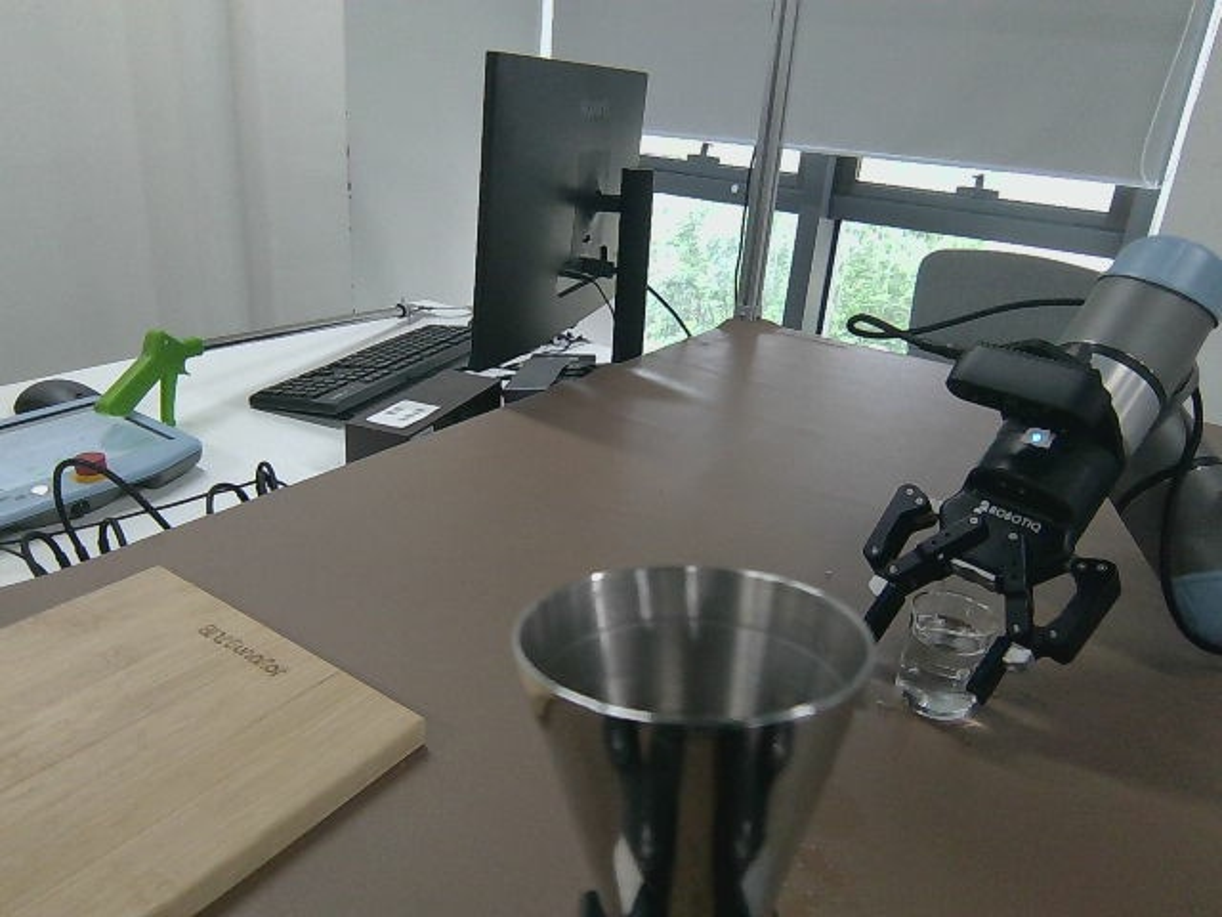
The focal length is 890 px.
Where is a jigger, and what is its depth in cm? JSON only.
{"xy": [694, 688], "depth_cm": 22.5}
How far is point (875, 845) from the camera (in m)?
0.426
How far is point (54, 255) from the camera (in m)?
2.352
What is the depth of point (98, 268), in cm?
245.3
